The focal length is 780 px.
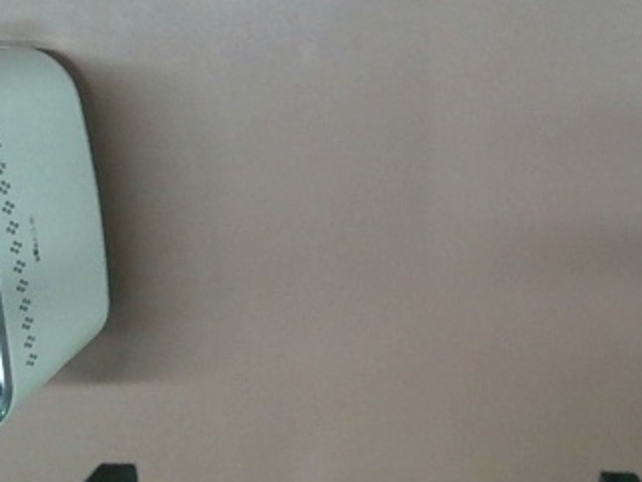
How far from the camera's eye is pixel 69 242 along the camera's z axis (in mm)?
606

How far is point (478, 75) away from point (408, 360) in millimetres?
248

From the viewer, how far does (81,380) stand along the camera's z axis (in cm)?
72.2

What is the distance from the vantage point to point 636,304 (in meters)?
0.625

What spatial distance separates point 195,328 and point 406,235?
201 mm

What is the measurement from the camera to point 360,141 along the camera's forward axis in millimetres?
624

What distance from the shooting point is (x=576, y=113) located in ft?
1.938

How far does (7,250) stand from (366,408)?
324mm

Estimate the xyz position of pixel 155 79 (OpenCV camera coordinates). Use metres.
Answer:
(-0.130, -0.129, 0.637)

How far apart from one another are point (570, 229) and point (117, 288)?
386 millimetres

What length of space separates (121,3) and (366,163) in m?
0.228

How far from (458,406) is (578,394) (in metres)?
0.105

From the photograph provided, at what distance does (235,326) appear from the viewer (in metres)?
0.685

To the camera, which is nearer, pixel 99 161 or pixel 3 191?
pixel 3 191

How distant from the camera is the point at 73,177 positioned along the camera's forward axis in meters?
0.613

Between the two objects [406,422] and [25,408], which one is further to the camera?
[25,408]

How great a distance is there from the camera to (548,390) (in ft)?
2.157

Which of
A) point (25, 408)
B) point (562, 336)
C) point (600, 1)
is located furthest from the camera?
point (25, 408)

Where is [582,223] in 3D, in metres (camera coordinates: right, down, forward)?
(0.214, -0.014, 0.614)

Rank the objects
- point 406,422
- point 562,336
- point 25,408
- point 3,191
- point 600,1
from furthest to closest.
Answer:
point 25,408, point 406,422, point 562,336, point 600,1, point 3,191

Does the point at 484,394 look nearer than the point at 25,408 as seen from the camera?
Yes

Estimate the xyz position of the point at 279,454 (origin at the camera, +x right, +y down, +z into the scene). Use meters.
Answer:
(-0.035, 0.192, 0.713)

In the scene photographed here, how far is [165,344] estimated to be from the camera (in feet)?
2.297
